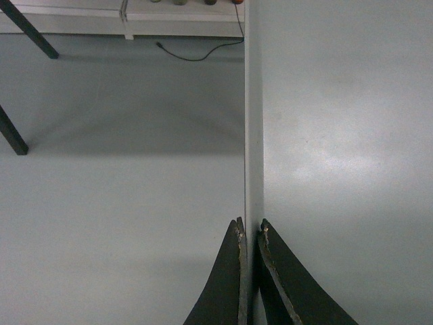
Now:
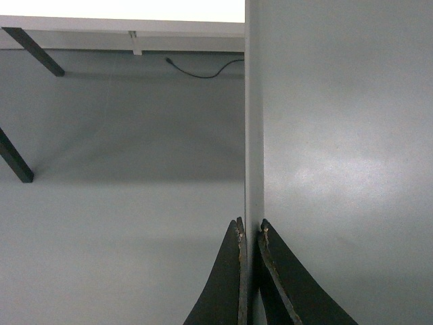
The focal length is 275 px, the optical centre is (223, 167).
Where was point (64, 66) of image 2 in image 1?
[58, 49]
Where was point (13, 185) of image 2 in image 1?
[8, 158]
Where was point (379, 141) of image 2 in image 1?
moved
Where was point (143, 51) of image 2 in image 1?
[134, 36]
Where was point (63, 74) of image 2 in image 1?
[57, 56]
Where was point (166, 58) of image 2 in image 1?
[157, 42]
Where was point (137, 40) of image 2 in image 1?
[128, 24]
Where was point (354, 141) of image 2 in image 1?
moved
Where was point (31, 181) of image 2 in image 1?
[26, 153]
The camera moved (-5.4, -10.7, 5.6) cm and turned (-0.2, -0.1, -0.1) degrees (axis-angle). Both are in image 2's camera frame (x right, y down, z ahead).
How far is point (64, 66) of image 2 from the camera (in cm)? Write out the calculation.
Match in image 1: (58, 49)
Lens distortion: small
Without the rotation = (58, 49) rotated by (0.2, 0.1, 0.1) degrees = (59, 48)
Disparity in y = 48 - 66 = -18 px
Pixels from centre = 48 - 167 = -119 px
Depth = (focal length * move down - pixels from centre * move ahead) / disparity = (275 * (-10.7) - (-119) * 5.6) / (-18) = (-2942.5 - (-666.4)) / (-18) = -2276.1 / (-18) = 126.4 cm
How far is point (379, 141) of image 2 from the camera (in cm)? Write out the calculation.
Match in image 1: it moved, so can't triangulate
Depth by eye: about 11.7 cm
